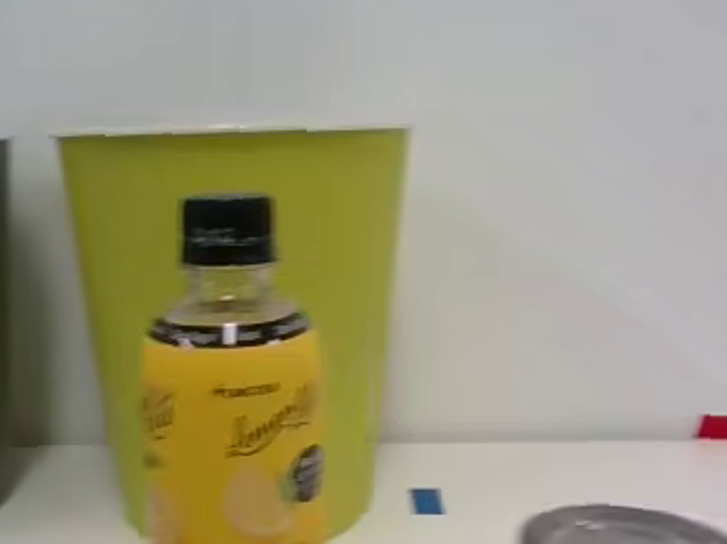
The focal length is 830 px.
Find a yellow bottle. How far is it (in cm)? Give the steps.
Position in the image: (232, 400)
Edge pixels: (148, 490), (320, 485)
Apparent span = √((320 − 148)² + (490 − 485)²) = 172 px
Real span ≈ 5.8 cm
Distance = focal length × real span ÷ apparent span = 830 × 5.8 ÷ 172 = 28.0 cm
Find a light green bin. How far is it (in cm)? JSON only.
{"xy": [337, 213], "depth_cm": 41.6}
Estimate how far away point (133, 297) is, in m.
0.429
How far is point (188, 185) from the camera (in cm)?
39.0
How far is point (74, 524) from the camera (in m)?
0.505
